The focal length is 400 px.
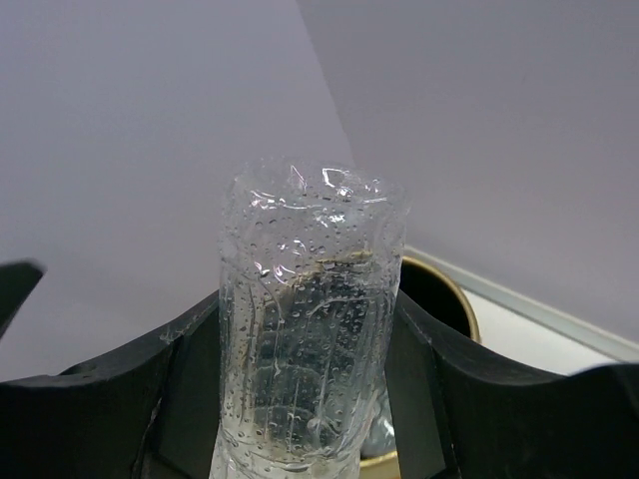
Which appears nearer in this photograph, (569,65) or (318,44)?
(569,65)

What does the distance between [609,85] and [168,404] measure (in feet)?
1.460

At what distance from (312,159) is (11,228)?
17.48 inches

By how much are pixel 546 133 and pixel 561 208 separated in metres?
0.100

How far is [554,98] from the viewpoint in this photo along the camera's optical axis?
0.404 meters

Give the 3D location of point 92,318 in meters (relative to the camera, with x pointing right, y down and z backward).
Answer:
(-0.327, 0.109, -0.558)

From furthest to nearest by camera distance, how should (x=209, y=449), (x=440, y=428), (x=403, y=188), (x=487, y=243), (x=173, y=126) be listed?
(x=403, y=188) → (x=487, y=243) → (x=173, y=126) → (x=209, y=449) → (x=440, y=428)

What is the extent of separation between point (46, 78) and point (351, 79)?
40.9 centimetres

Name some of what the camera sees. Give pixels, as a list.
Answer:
- clear bottle (305, 330)

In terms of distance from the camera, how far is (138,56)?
1.616 ft

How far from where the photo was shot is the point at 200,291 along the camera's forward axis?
0.648 metres

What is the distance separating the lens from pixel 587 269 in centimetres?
50.2

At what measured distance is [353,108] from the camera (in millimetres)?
664

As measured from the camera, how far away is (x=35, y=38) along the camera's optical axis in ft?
1.406

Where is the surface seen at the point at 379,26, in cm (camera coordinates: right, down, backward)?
(7.7, -28.6, -51.8)

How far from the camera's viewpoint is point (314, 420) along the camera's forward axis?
0.132m

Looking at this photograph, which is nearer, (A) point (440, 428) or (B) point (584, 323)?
(A) point (440, 428)

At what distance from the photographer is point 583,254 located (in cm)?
49.3
